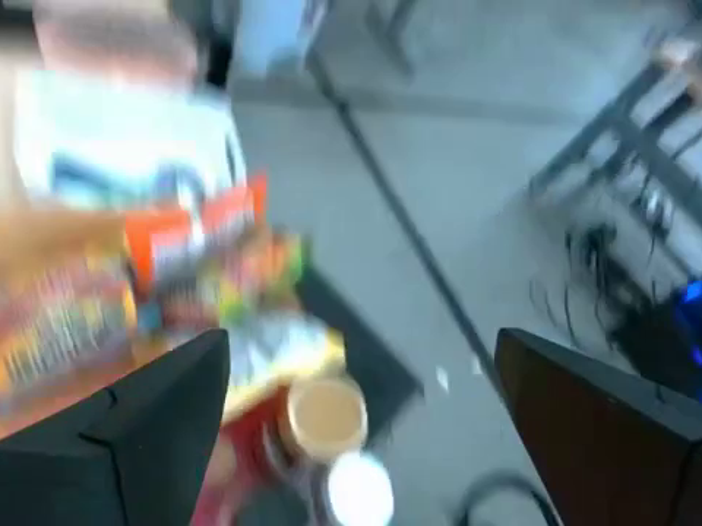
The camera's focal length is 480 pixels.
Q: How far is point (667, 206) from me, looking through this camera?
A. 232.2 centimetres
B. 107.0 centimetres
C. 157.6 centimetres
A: A
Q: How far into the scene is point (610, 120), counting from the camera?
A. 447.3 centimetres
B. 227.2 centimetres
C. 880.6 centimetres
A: B
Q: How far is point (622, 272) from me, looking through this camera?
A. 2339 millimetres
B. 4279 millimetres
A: A
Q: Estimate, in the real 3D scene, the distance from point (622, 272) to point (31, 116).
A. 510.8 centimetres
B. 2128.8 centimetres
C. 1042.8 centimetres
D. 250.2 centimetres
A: D
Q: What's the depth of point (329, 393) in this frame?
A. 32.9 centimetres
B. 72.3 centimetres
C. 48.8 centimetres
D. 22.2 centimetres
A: A
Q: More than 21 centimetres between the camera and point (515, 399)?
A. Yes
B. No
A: B
